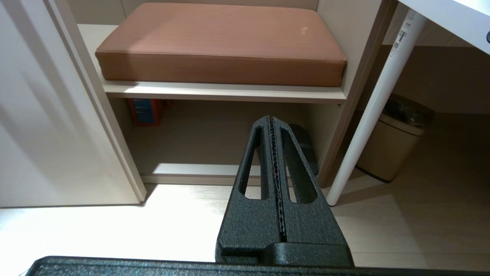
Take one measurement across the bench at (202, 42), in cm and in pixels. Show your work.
True size ≈ 68.3 cm
Edges: (103, 40), (339, 47)
Apparent size = sqrt((339 - 103)^2 + (47 - 40)^2) = 236 px
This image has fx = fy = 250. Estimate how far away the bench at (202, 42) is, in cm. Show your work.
Distance from the camera = focal length * true size / apparent size = 250 * 68.3 / 236 = 72.4 cm
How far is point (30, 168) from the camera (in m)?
0.741
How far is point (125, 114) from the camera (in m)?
1.036
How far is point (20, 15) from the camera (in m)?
0.463
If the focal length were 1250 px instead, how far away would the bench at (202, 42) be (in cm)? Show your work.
Distance from the camera = focal length * true size / apparent size = 1250 * 68.3 / 236 = 361.8 cm
